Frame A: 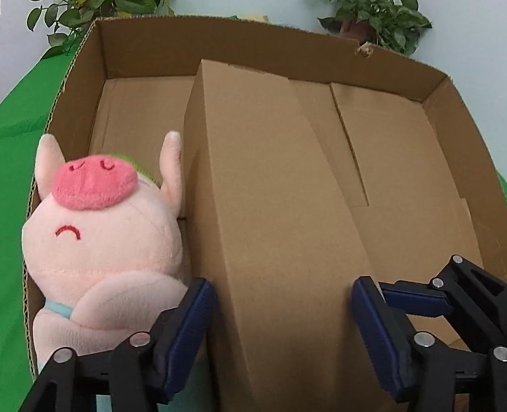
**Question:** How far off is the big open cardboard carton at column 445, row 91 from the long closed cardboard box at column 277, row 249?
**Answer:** 0.386 m

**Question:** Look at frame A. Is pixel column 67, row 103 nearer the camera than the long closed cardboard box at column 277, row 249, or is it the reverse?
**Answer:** the long closed cardboard box at column 277, row 249

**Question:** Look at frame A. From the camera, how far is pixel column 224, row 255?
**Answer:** 0.125 m

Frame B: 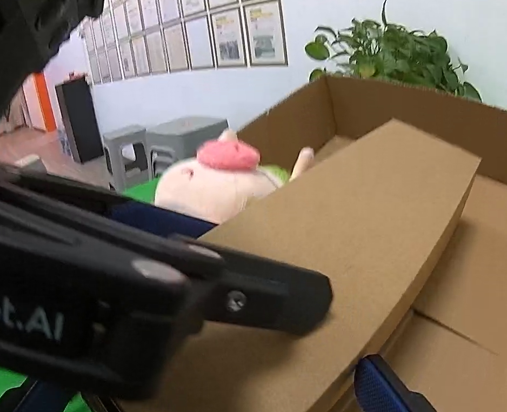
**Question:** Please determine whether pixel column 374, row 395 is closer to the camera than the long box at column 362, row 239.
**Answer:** yes

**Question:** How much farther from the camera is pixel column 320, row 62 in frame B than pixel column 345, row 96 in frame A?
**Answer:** 0.894 m

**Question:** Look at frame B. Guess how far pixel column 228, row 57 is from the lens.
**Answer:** 1.518 m

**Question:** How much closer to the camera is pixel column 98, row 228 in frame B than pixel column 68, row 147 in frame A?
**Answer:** 0.146 m

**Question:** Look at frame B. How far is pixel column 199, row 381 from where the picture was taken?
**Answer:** 0.094 m

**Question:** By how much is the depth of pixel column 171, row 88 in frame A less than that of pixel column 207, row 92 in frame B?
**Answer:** 1.419 m

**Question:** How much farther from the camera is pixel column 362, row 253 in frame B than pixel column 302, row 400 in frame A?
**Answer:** 0.041 m

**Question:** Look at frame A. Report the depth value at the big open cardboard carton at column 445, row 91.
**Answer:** 0.333 m

